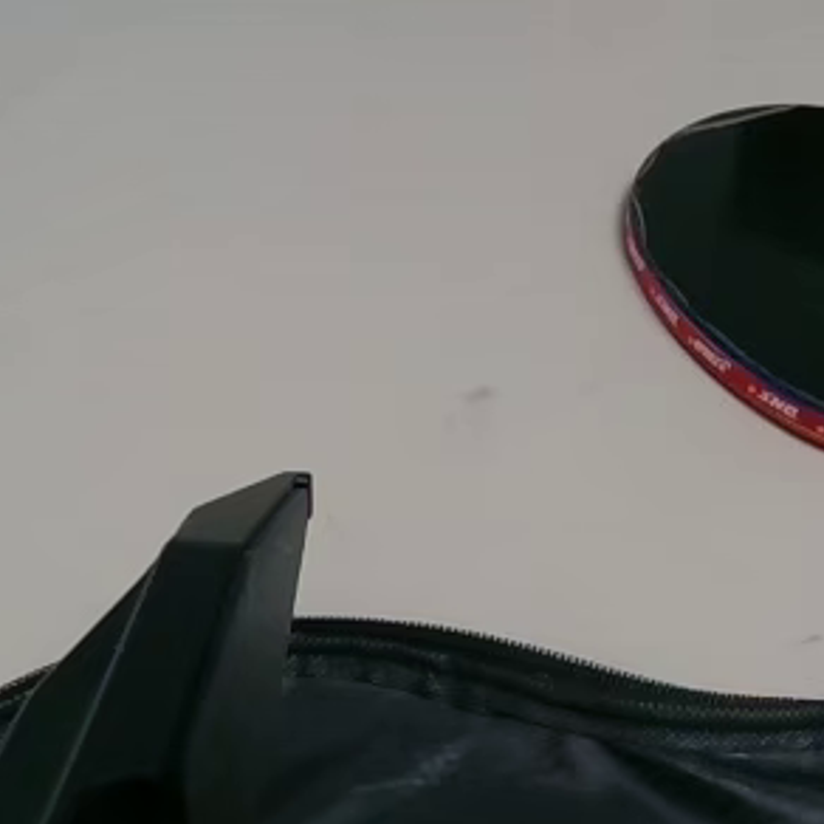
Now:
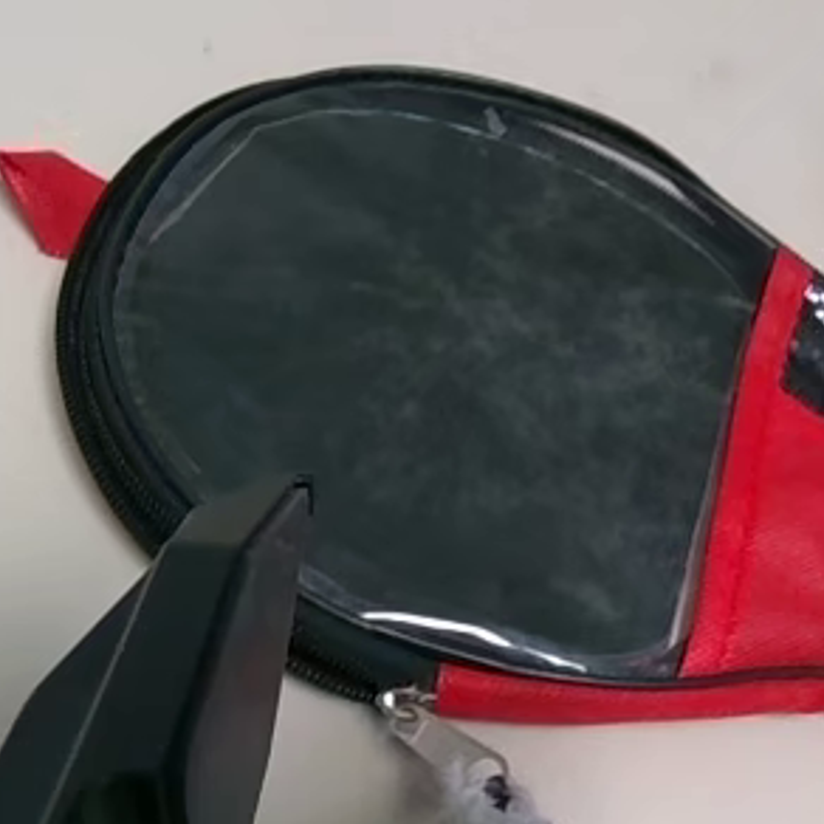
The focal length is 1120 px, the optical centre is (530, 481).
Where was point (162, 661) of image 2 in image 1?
on the gripper
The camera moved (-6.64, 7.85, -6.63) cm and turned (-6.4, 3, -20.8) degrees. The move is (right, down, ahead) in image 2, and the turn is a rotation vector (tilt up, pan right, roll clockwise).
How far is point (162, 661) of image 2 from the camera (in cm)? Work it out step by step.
In image 1: it moves with the camera, so can't triangulate
Depth by eye ≈ 8.7 cm
